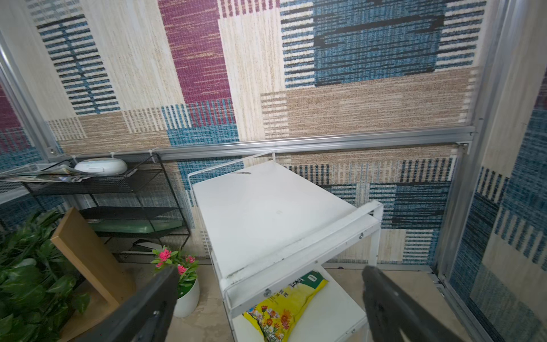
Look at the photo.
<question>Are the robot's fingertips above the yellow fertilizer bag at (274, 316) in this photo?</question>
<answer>Yes.</answer>
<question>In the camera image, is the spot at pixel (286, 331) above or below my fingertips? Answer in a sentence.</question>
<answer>In the camera image, the spot at pixel (286, 331) is below the fingertips.</answer>
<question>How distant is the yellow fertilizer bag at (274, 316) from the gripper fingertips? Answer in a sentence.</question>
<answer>The distance separating the yellow fertilizer bag at (274, 316) from the fingertips is 0.271 m.</answer>
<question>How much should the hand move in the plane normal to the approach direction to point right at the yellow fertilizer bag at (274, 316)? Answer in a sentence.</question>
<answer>To center the yellow fertilizer bag at (274, 316) on the tool axis, the gripper moves 0.005 m right and 0.246 m down.</answer>
